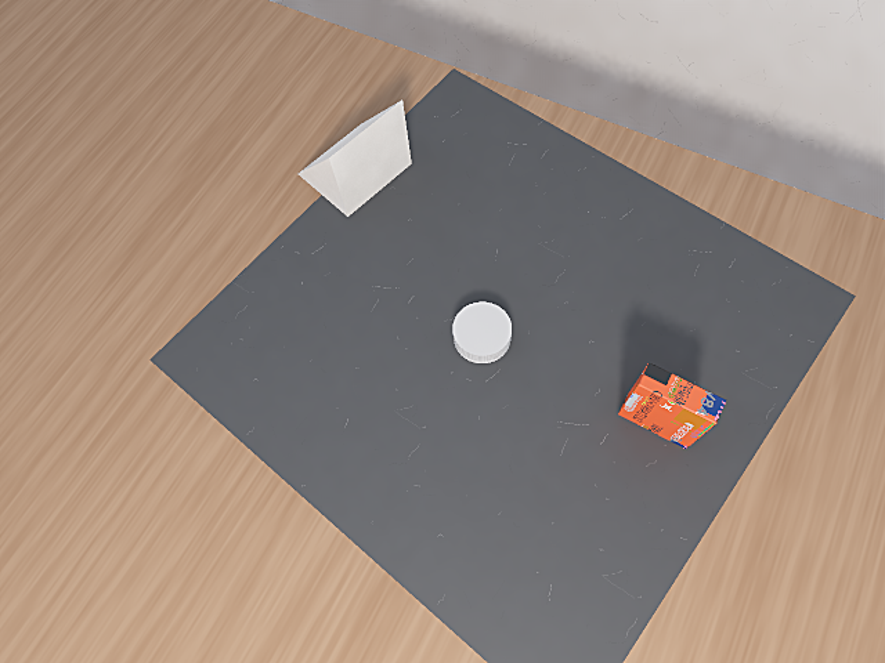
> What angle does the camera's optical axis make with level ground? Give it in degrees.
66
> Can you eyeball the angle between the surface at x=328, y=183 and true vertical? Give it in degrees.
0
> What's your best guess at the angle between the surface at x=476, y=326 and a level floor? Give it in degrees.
0
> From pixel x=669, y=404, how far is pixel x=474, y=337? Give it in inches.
5.3
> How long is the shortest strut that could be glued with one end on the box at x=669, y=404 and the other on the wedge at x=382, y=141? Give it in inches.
9.8
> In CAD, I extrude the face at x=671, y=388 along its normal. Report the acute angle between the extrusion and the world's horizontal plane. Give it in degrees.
90
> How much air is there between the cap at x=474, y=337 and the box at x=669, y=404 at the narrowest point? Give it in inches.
3.4
